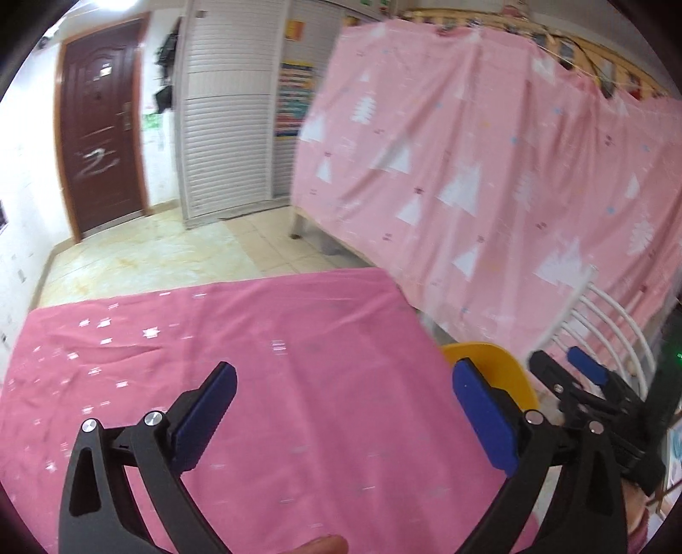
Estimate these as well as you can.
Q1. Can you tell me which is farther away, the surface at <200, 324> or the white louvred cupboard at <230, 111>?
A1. the white louvred cupboard at <230, 111>

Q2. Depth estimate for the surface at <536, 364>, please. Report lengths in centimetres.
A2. ~14.8 cm

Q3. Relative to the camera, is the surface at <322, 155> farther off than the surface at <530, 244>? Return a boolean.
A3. true

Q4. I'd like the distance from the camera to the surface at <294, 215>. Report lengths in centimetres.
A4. ~175.8 cm

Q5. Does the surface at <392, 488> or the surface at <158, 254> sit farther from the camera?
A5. the surface at <158, 254>

